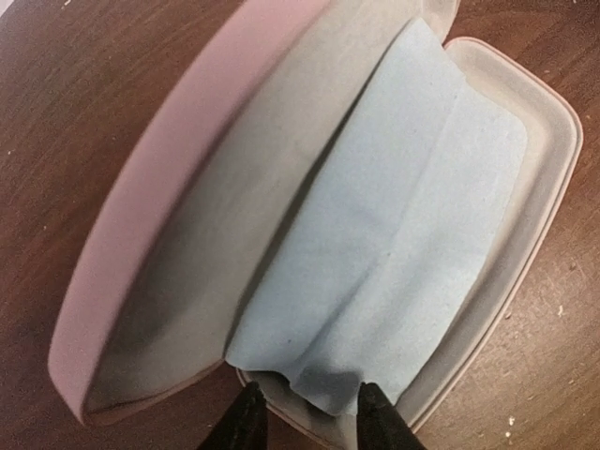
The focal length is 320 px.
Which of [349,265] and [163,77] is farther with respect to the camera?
[163,77]

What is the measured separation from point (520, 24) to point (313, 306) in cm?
16.9

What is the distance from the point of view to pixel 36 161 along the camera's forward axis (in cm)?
15.0

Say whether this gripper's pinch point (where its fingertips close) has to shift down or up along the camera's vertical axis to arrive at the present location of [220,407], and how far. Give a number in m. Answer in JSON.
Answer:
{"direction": "down", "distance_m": 0.021}

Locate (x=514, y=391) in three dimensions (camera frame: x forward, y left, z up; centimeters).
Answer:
(10.0, -8.5, -6.4)

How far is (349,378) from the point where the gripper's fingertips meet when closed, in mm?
15

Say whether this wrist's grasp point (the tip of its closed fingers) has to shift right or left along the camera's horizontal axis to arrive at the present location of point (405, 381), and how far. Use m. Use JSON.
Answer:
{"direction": "right", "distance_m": 0.034}

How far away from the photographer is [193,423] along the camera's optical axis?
4.66 inches

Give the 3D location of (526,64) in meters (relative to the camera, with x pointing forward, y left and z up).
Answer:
(0.110, -0.103, 0.081)

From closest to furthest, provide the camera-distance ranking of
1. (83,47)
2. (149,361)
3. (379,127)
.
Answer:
1. (149,361)
2. (379,127)
3. (83,47)

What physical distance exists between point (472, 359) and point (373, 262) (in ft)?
0.19

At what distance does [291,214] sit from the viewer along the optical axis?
0.09m

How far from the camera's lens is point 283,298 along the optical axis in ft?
0.31

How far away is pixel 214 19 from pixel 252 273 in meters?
0.14

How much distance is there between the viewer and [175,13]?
142 mm

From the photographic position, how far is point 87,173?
13.9 centimetres

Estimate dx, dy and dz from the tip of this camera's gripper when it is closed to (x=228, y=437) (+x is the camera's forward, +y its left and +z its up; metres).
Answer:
(-0.031, 0.020, 0.006)

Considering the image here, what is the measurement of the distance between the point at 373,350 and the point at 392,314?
0.045 feet

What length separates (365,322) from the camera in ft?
0.33

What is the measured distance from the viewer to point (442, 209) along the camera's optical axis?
10.7 cm

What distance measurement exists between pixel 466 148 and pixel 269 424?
134mm

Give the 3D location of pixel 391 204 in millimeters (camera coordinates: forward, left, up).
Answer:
(99, -27, 10)

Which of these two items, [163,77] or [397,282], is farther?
[163,77]

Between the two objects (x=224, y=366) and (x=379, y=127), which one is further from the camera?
(x=224, y=366)

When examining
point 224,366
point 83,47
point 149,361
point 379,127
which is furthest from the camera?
point 83,47

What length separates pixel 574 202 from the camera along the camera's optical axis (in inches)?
4.03

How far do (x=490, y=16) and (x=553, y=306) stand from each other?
140mm
